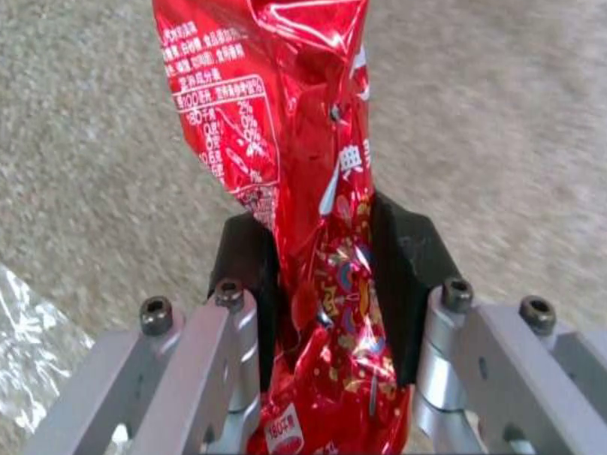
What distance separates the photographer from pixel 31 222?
0.160m

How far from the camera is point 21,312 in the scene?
16.1 cm

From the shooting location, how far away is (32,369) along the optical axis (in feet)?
0.535

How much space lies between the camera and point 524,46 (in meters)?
0.195

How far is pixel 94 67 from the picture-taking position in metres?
0.162

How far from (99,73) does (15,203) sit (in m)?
0.058

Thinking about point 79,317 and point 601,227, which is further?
point 601,227

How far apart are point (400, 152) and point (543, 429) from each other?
0.141 metres

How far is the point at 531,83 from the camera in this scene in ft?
0.648

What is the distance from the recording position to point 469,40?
7.55 inches

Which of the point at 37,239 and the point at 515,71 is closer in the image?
the point at 37,239

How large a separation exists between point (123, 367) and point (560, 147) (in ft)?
0.736

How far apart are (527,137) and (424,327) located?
14.9 cm

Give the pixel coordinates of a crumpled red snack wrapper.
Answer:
[282,89]

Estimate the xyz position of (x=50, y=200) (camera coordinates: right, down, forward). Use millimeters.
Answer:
(-115, -9, 161)

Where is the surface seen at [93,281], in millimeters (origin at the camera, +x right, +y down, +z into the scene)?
(-98, 19, 166)

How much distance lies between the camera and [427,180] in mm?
191

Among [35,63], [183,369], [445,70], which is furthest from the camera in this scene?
[445,70]
